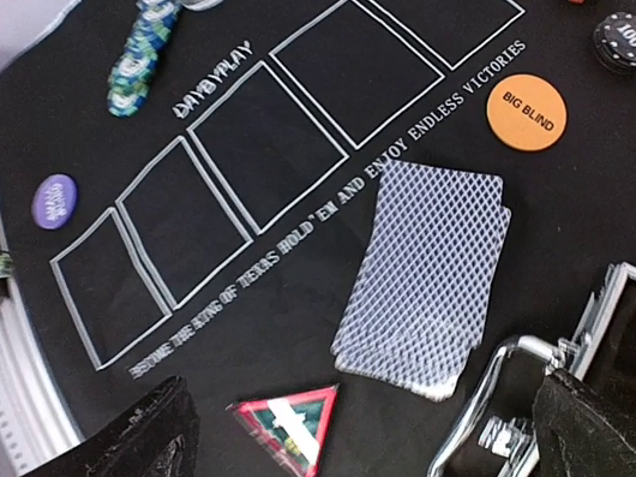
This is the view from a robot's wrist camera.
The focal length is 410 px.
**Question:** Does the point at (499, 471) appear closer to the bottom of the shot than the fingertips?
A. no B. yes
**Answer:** B.

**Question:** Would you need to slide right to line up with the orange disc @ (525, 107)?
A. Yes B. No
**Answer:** A.

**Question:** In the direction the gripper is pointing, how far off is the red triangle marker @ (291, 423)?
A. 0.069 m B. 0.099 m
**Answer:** A.

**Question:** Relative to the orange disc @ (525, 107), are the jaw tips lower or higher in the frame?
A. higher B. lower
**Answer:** B.

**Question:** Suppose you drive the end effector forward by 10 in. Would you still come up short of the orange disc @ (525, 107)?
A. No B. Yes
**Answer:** A.

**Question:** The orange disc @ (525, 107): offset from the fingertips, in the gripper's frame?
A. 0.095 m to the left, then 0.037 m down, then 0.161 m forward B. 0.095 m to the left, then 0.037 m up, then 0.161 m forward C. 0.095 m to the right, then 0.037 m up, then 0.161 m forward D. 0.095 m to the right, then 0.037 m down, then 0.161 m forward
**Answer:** C.

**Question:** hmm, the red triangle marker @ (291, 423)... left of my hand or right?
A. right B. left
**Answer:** B.

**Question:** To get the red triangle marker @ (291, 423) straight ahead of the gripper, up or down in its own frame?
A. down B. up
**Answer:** A.

